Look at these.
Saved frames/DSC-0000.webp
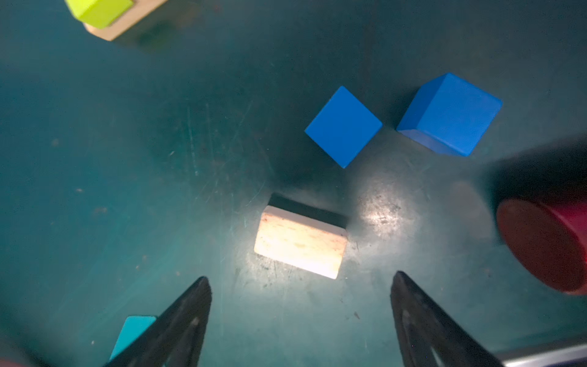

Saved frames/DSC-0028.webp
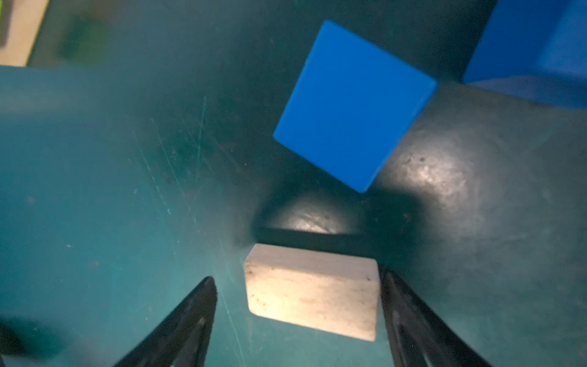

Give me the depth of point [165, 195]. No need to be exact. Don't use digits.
Five inches
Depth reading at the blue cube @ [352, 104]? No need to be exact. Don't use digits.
Two inches
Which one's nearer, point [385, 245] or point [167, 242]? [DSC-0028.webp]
Point [385, 245]
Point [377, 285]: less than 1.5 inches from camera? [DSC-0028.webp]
No
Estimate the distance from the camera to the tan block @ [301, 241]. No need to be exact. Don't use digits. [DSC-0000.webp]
Five inches
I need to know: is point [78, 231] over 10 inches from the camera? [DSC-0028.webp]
No
